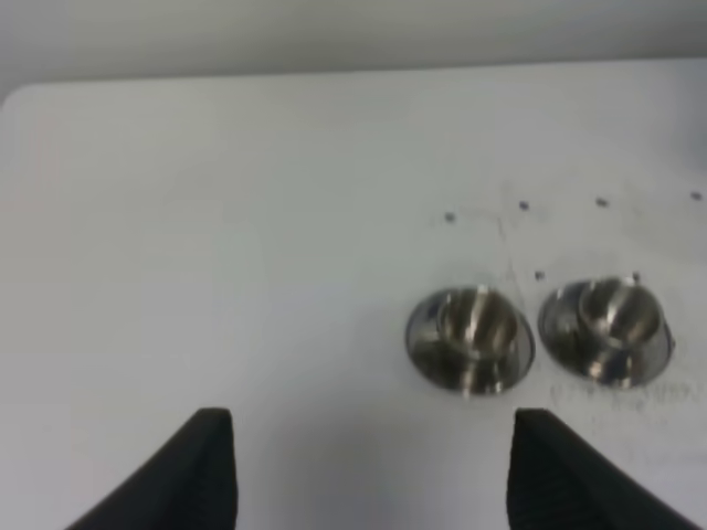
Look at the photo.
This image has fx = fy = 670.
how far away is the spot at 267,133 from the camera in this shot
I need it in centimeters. 54.1
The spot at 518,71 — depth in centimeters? 58.7
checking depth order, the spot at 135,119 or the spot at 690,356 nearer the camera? spot at 690,356
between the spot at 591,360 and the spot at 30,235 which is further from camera spot at 30,235
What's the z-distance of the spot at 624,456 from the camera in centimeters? 38.8
